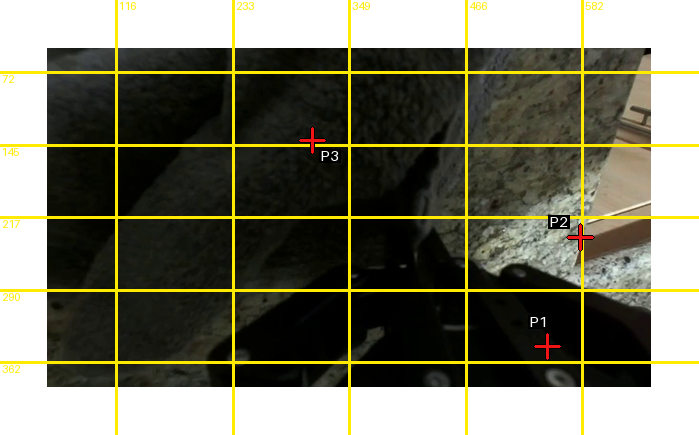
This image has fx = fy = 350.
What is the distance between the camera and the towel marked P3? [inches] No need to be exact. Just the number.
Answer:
5
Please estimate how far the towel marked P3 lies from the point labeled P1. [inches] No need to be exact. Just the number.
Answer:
3
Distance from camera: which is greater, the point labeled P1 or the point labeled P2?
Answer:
point labeled P2
